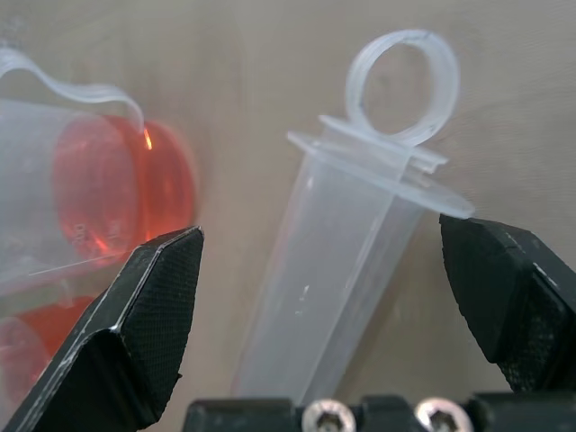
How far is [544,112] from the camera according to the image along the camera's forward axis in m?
0.092

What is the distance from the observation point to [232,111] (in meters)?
0.146

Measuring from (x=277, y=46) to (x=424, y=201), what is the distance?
0.080 meters

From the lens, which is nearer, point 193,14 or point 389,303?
point 389,303

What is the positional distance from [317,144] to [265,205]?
0.050 metres

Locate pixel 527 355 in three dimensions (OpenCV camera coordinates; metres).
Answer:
(0.045, 0.026, 0.065)

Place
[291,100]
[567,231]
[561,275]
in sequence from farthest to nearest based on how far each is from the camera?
[291,100], [567,231], [561,275]

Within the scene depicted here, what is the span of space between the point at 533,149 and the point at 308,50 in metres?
0.077

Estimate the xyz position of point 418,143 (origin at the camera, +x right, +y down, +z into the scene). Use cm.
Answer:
(3.9, -2.1, 10.2)

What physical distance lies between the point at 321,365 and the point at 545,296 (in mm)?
72

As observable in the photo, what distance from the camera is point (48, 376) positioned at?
0.175ft

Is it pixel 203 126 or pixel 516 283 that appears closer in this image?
pixel 516 283

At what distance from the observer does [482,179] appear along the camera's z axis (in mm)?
99

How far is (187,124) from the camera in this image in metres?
0.157

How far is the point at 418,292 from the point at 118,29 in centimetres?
17.9

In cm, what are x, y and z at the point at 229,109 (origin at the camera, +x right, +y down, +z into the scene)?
(-2.2, -4.4, 14.7)

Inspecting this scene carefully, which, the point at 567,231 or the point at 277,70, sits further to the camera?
the point at 277,70

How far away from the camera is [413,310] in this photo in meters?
0.100

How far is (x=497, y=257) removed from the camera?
0.234ft

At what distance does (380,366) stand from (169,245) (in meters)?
0.075

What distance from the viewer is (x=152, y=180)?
0.159 metres

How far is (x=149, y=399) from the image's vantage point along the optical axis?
0.066 m

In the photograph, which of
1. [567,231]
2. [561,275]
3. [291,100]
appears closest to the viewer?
[561,275]
